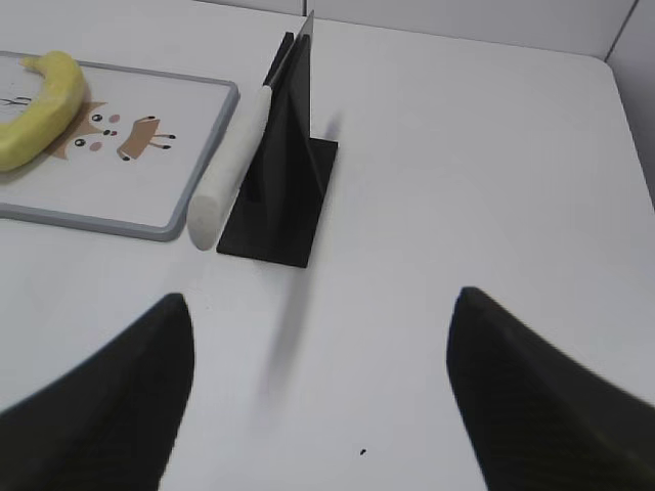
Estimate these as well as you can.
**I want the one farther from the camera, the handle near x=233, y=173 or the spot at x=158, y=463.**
the handle near x=233, y=173

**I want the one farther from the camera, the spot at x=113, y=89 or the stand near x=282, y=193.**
the spot at x=113, y=89

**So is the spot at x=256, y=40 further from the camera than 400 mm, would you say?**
yep

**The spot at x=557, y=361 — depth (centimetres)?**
about 8.6 cm

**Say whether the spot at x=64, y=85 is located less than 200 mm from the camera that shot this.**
nope

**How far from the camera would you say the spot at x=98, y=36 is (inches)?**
about 24.2 in

